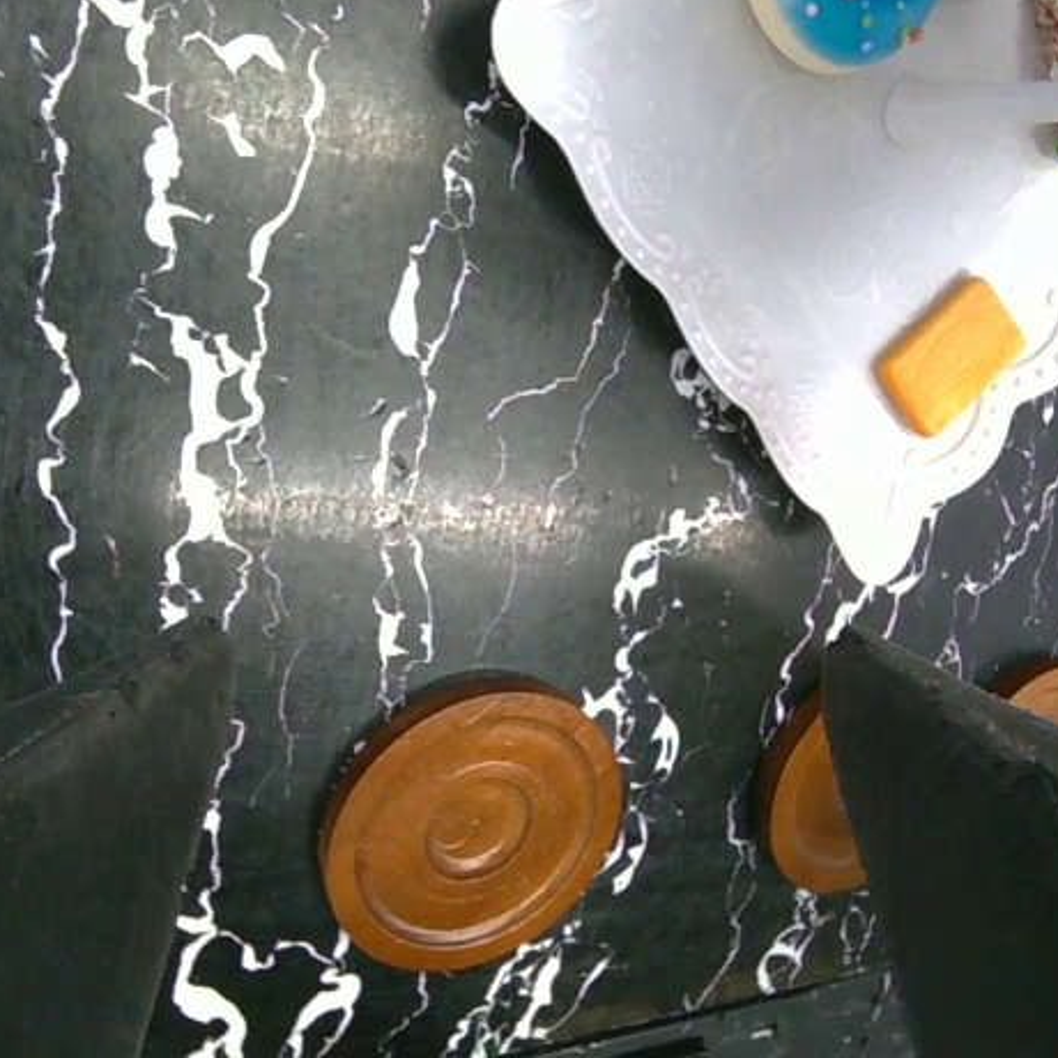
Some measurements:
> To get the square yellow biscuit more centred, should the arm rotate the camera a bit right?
yes
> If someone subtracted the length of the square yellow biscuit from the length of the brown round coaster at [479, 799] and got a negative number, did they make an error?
yes
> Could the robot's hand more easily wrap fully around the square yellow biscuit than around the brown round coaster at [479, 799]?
yes
